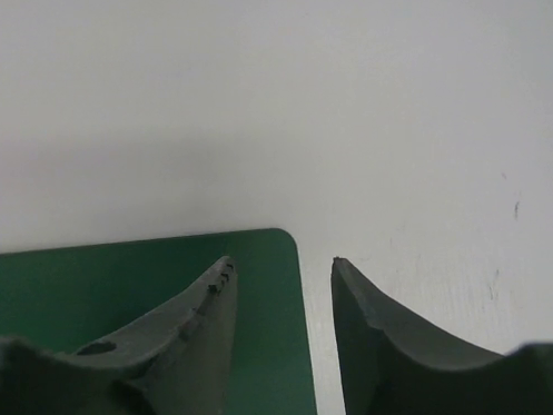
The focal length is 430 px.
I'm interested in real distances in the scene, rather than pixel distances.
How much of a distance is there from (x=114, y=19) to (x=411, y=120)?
0.197 meters

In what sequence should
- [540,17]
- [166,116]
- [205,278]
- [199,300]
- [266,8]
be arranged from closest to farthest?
1. [199,300]
2. [205,278]
3. [166,116]
4. [266,8]
5. [540,17]

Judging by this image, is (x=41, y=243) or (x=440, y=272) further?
(x=440, y=272)

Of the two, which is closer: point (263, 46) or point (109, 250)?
point (109, 250)

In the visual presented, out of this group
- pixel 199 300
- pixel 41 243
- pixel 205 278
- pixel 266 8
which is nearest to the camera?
pixel 199 300

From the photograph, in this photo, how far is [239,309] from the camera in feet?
0.819

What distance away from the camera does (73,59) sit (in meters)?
0.253

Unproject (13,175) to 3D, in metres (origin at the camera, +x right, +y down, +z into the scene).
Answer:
(-0.142, -0.017, 0.237)

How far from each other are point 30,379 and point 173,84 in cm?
24.7

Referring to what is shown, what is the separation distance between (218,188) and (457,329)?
0.178m

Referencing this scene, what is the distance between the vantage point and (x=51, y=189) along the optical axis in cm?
24.0

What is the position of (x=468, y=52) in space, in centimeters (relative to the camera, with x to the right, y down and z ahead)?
(13.9, -11.2, 31.0)

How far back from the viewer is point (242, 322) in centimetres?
24.9

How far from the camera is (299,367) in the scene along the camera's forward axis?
0.251 meters

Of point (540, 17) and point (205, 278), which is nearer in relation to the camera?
point (205, 278)

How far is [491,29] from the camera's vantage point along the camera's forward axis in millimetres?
317

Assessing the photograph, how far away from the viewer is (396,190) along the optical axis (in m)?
0.281

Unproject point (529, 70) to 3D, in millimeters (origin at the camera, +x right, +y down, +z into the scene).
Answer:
(189, -103, 319)

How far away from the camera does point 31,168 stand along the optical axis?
239 mm

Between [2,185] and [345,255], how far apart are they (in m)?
0.197

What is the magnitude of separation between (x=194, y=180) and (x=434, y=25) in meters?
0.204

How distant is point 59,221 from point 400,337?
0.213 metres

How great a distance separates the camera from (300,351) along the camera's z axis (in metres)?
0.253
